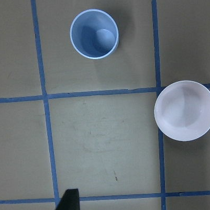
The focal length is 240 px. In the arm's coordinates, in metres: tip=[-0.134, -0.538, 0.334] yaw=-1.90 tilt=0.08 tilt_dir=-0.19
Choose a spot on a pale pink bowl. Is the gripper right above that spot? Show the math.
Pale pink bowl: pixel (185, 110)
Going straight down, the gripper lands at: (142, 128)
Error right in the picture ≈ 0.085 m
Error up in the picture ≈ 0.035 m
Picture right, in the arm's axes = (cos(yaw), sin(yaw)) = (cos(-1.90), sin(-1.90)) = (-0.323, -0.946)
Picture up, in the arm's axes = (-sin(yaw), cos(yaw)) = (0.946, -0.323)
Move = error right × picture right + error up × picture up = 0.085 × (-0.323, -0.946) + 0.035 × (0.946, -0.323) = (0.006, -0.092) m
Target = tip + move = (-0.134, -0.538) + (0.006, -0.092) = (-0.128, -0.630) m
Distance to move = √(0.006² + (-0.092)²) = 0.092 m
Lined up (within 0.02 m)? 0.092 ≥ 0.02, so no
